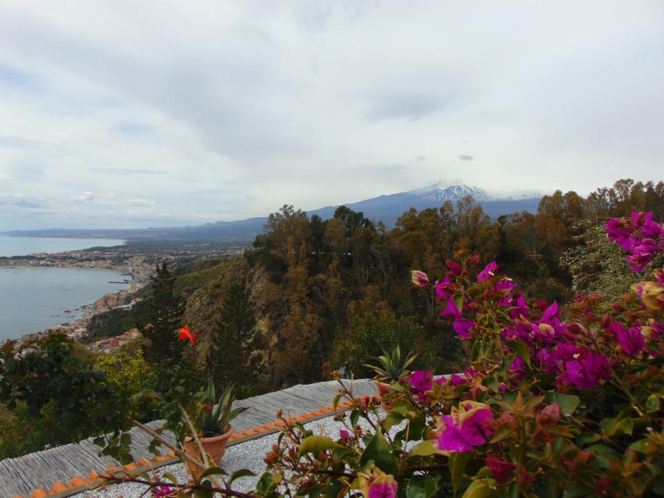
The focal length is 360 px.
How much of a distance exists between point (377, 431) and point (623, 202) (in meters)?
15.4

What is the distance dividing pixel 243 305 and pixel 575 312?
555 inches

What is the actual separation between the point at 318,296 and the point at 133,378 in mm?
10924

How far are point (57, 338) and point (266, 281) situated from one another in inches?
784

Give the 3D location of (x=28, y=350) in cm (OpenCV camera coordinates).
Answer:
(-119, 40, 142)

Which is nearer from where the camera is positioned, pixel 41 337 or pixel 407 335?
pixel 41 337

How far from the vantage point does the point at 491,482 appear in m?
0.41

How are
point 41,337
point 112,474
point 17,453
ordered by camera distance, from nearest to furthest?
point 112,474, point 41,337, point 17,453

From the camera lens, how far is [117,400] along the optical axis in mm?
1502

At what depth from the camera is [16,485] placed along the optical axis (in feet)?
7.91

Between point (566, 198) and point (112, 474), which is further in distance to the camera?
point (566, 198)

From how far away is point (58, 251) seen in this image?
76.0m

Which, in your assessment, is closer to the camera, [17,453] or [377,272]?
[17,453]

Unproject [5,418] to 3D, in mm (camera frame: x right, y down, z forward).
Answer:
(-10030, 5201, 11164)

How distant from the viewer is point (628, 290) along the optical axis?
3658 millimetres

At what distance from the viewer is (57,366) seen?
55.1 inches

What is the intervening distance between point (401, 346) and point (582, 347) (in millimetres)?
6966

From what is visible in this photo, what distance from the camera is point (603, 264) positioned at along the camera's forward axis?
4.29 meters

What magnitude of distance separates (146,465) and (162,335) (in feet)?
43.0

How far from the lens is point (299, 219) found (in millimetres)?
21031

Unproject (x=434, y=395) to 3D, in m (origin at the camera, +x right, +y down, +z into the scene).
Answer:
(0.17, 0.24, 0.59)

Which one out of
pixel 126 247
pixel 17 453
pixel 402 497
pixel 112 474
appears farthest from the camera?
pixel 126 247

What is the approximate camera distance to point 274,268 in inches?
845
